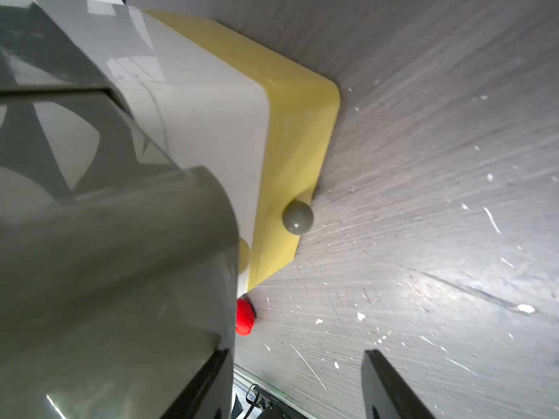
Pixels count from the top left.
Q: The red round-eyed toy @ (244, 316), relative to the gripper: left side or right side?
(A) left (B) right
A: (A)
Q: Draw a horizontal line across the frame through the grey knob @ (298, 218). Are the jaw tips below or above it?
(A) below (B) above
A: (A)
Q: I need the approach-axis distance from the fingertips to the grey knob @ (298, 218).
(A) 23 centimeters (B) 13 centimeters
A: (B)
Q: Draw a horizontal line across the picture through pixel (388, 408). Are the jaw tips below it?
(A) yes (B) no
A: (B)
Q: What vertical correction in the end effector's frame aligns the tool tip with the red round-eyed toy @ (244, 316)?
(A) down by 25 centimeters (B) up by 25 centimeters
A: (A)
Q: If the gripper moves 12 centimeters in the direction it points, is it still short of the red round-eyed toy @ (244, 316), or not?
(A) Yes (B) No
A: (A)
